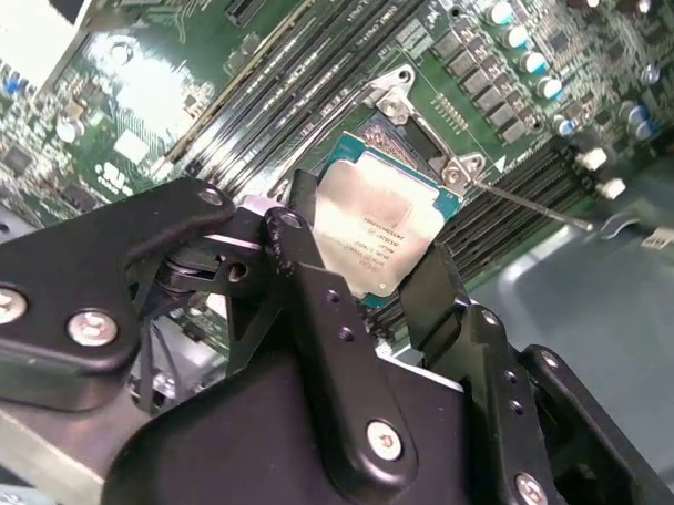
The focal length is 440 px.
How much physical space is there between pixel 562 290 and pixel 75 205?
25.3 centimetres

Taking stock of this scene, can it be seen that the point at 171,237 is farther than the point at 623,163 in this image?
No

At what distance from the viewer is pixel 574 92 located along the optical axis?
20.3 cm

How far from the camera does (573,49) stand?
0.635 feet

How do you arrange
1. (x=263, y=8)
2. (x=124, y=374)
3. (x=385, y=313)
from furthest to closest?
(x=385, y=313) > (x=263, y=8) > (x=124, y=374)

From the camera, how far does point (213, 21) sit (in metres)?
0.19

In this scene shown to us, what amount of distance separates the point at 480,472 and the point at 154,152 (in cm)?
20.1

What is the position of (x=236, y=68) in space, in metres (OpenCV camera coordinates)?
(-0.045, -0.082, 0.195)

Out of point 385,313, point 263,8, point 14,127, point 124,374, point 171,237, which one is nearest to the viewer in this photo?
point 124,374

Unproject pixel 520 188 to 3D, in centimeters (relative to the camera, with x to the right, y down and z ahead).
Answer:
(9.4, -3.3, 22.5)

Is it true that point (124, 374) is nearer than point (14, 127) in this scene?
Yes

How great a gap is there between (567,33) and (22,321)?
0.728ft

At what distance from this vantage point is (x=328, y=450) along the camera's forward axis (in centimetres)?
6.1

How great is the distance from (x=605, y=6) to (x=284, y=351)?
205 millimetres

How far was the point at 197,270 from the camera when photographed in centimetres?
10.3

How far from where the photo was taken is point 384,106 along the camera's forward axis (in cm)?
19.8

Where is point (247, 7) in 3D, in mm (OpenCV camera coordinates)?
(-37, -103, 182)

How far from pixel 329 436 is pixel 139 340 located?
0.101 ft

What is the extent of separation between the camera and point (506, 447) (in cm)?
7.3

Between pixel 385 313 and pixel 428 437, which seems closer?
pixel 428 437

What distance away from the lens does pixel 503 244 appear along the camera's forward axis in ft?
0.79

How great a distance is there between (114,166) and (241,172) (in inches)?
2.49

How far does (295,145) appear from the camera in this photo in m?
0.21
